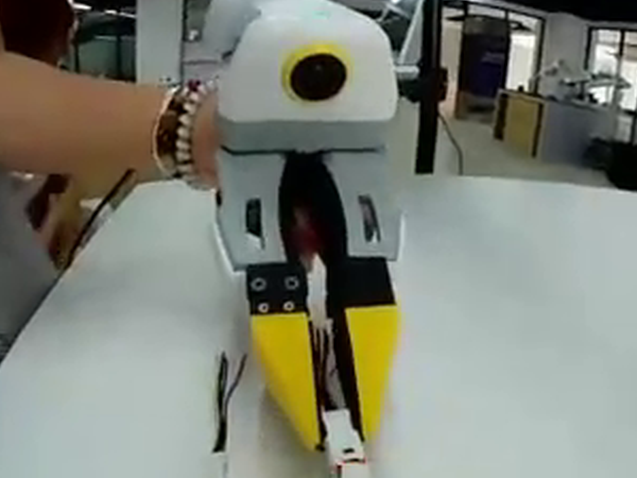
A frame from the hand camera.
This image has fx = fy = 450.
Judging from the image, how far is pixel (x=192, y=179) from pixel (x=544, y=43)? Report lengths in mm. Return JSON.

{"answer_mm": 6746}

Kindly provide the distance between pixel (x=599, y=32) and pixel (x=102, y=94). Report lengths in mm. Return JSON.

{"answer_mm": 7098}

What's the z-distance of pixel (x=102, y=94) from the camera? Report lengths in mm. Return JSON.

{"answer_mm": 264}

